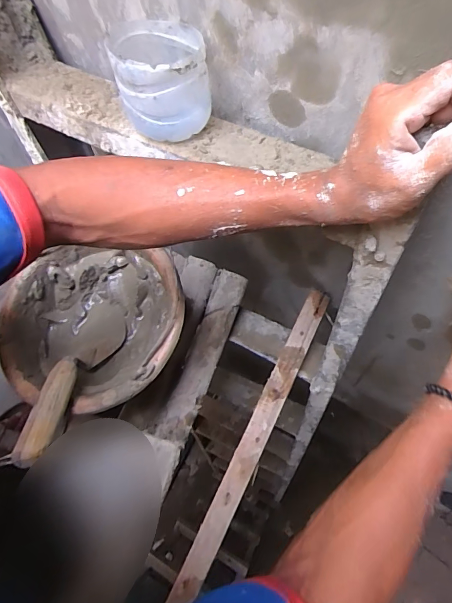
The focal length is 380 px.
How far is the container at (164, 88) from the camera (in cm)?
37.2
